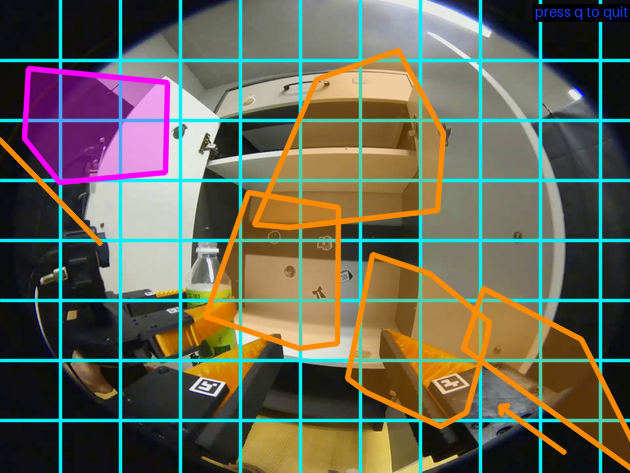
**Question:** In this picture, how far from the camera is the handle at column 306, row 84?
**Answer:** 41 cm

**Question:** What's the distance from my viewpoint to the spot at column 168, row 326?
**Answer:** 12 cm

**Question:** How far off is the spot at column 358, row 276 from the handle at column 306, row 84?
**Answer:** 62 cm

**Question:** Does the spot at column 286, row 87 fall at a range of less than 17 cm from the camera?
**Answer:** no

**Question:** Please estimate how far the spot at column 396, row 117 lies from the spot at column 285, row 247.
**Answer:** 52 cm

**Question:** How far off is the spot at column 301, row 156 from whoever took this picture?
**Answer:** 40 cm

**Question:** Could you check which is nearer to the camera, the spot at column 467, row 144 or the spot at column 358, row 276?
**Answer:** the spot at column 467, row 144

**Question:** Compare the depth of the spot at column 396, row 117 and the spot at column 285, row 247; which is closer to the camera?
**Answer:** the spot at column 396, row 117

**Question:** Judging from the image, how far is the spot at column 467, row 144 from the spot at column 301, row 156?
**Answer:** 32 cm

